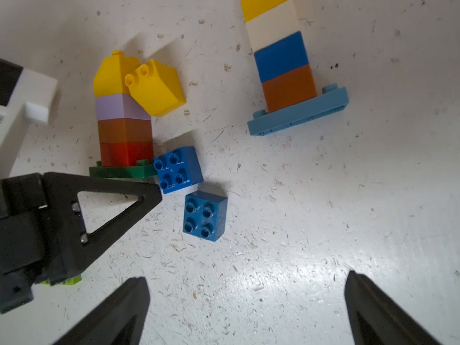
Could you tell me whether the yellow brick at (153, 84) would fit into a gap 20 millimeters wide?
No

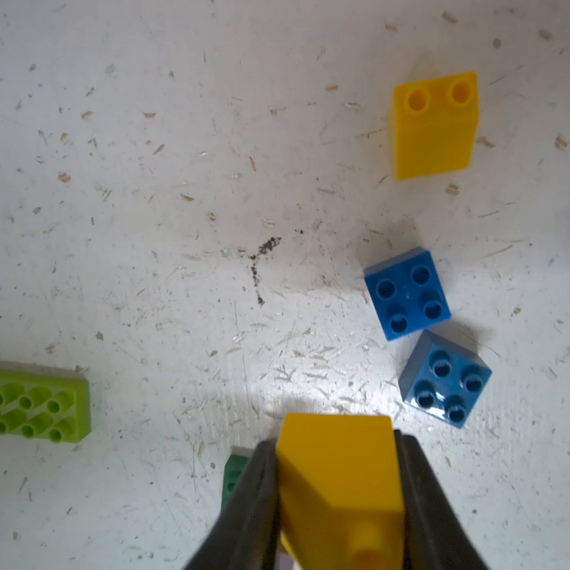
Could you tell me whether the blue brick at (403, 280) would fit into a gap 50 millimeters wide?
Yes

